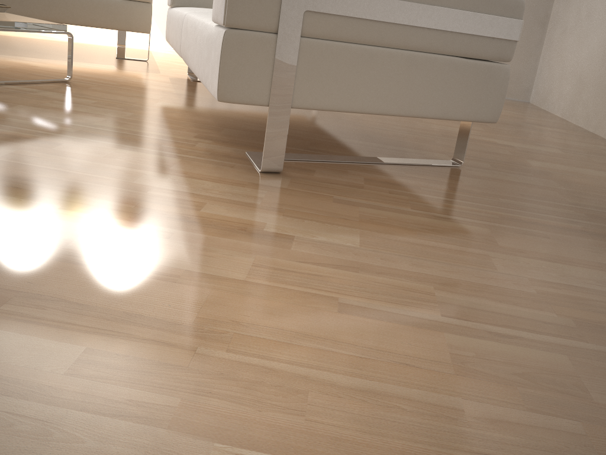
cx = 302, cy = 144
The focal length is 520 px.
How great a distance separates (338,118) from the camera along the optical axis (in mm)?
2363

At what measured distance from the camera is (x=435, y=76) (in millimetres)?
1499

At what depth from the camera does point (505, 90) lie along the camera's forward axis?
62.7 inches

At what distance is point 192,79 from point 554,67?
261 cm

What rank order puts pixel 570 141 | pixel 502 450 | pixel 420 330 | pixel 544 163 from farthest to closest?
pixel 570 141 > pixel 544 163 > pixel 420 330 > pixel 502 450

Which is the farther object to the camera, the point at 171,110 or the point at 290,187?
the point at 171,110

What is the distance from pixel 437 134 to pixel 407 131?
0.46ft

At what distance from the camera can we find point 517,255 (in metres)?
1.11

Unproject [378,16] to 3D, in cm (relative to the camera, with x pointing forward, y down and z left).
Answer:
(139, -34, -20)

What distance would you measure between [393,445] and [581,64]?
3.35 metres

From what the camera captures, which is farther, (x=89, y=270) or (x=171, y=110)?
(x=171, y=110)

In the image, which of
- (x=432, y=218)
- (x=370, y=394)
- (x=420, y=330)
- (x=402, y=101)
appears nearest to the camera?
(x=370, y=394)

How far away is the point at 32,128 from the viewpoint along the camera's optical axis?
153cm

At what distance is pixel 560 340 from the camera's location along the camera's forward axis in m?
0.80

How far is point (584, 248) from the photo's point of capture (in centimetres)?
120

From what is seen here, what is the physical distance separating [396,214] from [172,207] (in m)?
0.53

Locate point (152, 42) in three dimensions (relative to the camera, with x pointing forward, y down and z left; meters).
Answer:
(4.41, -0.87, 1.28)

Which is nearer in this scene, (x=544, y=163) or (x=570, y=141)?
(x=544, y=163)

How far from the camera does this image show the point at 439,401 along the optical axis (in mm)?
632

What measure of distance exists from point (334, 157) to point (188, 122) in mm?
570

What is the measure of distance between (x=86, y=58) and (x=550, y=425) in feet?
10.2

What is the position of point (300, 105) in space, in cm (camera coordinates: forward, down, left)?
(139, -10, 1)

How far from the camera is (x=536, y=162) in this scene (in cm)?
204
